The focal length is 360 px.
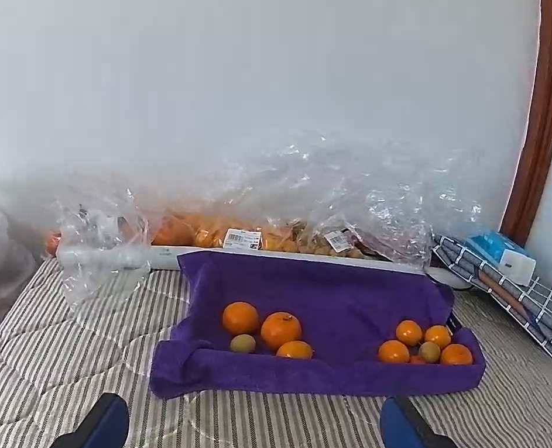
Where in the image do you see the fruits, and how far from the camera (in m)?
(270, 330), 0.360 m

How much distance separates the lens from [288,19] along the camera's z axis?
478mm

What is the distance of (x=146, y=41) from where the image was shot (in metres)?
0.474

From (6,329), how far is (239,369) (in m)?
0.295

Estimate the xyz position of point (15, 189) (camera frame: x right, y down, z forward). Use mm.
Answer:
(-477, -90, 545)

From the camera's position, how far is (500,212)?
2.154 feet

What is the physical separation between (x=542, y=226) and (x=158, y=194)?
0.773 metres

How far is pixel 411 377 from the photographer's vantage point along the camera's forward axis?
0.320 meters

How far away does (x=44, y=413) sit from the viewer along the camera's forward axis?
24.0 cm

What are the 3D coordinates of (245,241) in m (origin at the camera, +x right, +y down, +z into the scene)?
(-0.048, 0.028, 0.564)

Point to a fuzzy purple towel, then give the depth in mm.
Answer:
[319, 298], 470 mm

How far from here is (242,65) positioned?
51.2 centimetres

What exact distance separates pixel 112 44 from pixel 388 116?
446mm

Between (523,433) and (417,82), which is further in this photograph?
(417,82)

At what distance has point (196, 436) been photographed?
0.255 m

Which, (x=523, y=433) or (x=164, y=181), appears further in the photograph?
(x=164, y=181)

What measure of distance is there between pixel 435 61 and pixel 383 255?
1.119 feet

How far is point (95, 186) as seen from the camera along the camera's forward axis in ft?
1.892

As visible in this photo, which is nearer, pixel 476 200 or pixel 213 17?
pixel 213 17
